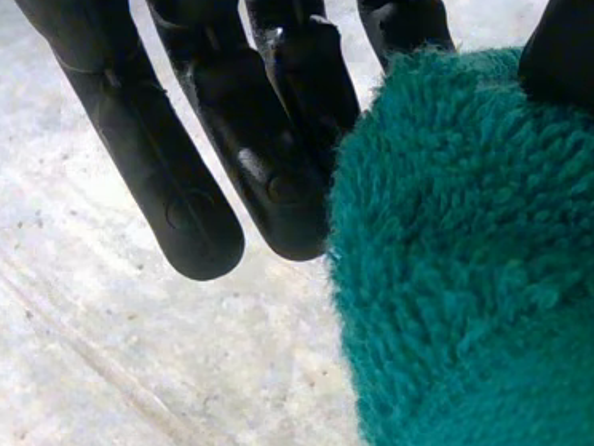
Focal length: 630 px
Prompt: Which has the larger depth value, pixel (0, 53) or pixel (251, 418)?
Response: Pixel (0, 53).

Prompt: What's the depth of pixel (494, 8) in this frame in cm?
Response: Around 124.9 cm.

Prompt: 100 cm — is pixel (308, 301) closer than that to the camera?
Response: Yes.

Prompt: How far apart, point to point, are pixel (0, 53) and pixel (63, 251) in cm?
Response: Around 43.6 cm.

Prompt: What's the distance from my viewpoint to pixel (476, 21) in cm?
Response: Around 121.4 cm.

Prompt: What's the distance from my viewpoint to pixel (63, 251) in cm?
Response: Around 84.6 cm.

Prompt: What's the distance from my viewpoint to pixel (47, 291) in cm?
Response: Around 80.5 cm.

